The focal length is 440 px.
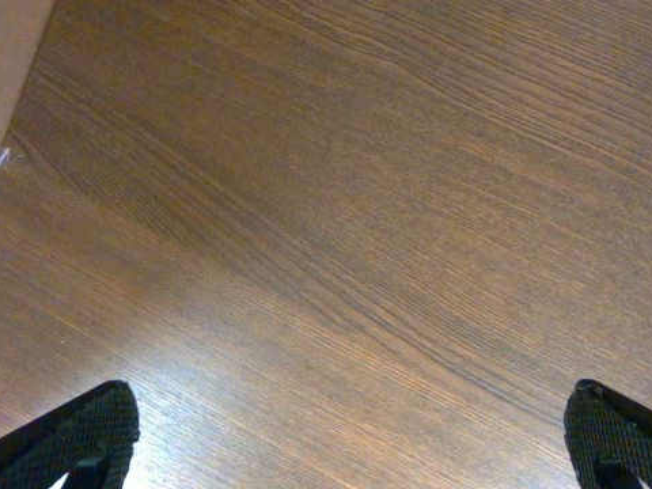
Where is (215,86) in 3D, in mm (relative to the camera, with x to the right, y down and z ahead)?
(-80, -115, 326)

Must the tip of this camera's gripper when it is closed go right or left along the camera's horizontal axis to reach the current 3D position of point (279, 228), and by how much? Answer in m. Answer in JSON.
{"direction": "left", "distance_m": 0.039}

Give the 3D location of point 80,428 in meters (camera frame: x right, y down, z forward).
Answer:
(-0.043, 0.032, 0.080)

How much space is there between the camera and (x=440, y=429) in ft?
0.978

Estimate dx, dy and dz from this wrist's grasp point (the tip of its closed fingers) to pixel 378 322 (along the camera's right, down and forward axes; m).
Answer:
(0.031, 0.020, 0.210)

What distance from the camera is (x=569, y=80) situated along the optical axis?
27.1 centimetres

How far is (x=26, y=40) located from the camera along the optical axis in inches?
14.20

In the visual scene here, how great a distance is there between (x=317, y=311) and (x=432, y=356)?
0.282ft

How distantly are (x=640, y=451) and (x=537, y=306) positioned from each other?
23.0cm

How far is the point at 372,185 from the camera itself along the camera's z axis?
303mm

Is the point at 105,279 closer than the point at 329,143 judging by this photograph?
No

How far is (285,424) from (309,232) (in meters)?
0.141

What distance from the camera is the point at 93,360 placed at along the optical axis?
1.177 ft

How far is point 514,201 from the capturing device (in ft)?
0.924

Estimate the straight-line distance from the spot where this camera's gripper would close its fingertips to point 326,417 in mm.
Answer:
239

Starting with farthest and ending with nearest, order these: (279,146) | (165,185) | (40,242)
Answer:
(40,242) → (165,185) → (279,146)

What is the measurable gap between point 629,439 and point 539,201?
234 mm

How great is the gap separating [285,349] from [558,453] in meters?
0.198

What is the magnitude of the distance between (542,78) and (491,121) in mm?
42

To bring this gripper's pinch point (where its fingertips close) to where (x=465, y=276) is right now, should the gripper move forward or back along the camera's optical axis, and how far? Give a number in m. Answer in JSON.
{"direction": "forward", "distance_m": 0.196}

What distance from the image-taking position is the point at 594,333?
273 millimetres

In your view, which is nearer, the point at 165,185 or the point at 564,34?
the point at 564,34

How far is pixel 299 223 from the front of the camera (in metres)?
0.315

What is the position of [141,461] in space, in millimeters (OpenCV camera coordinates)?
(-144, 170, 353)

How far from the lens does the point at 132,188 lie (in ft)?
1.130

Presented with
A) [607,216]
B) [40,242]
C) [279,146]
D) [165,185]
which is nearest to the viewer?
[607,216]

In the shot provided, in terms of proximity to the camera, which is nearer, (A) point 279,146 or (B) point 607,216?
(B) point 607,216
